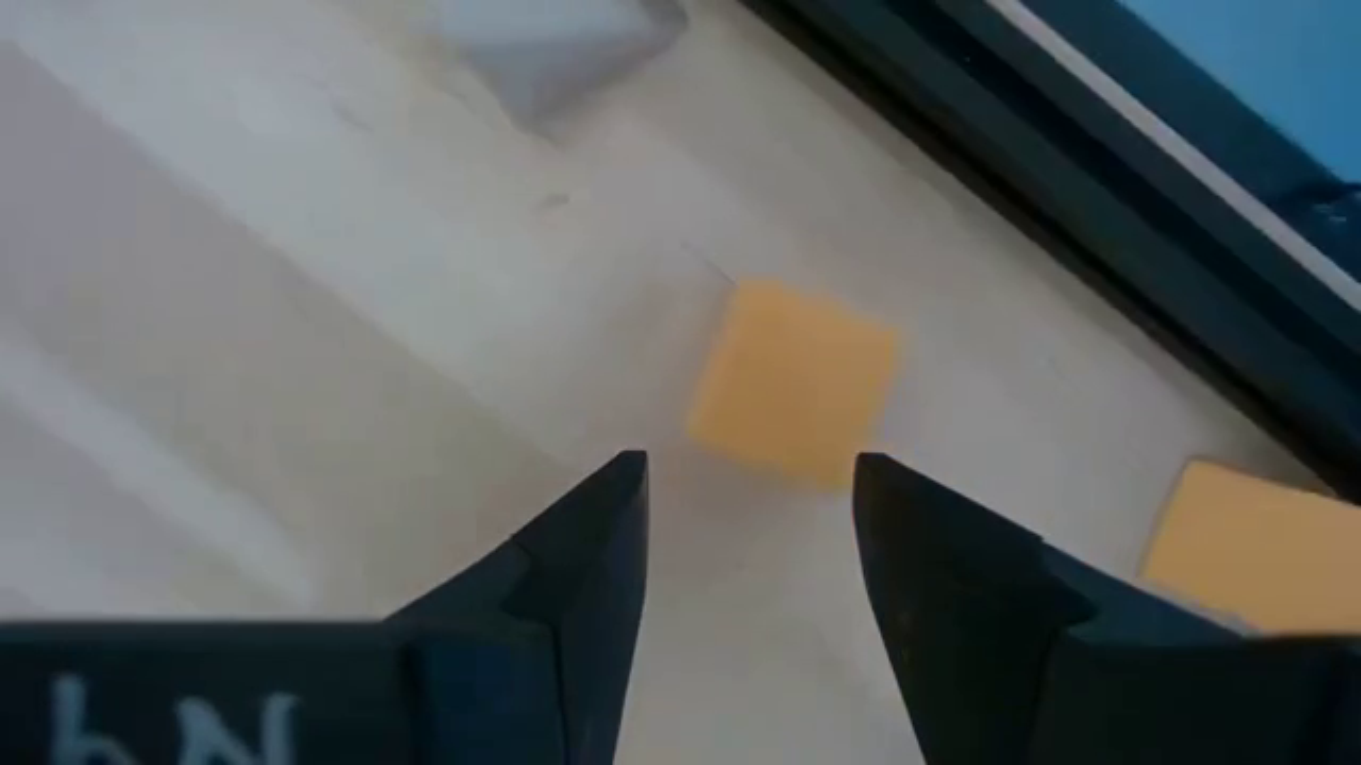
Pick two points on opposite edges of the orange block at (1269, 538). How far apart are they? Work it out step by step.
True size ≈ 2.9 cm
Edge pixels: (1245, 621), (1284, 487)
Apparent size = √((1284 − 1245)² + (621 − 487)²) = 140 px
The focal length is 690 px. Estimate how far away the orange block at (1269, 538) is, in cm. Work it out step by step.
Depth = focal length × true size ÷ apparent size = 690 × 2.9 ÷ 140 = 14.3 cm
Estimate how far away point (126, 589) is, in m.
0.142
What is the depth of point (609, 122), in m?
0.143
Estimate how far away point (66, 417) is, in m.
0.140
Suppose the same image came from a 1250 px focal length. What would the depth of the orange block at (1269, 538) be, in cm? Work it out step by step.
Depth = focal length × true size ÷ apparent size = 1250 × 2.9 ÷ 140 = 25.9 cm
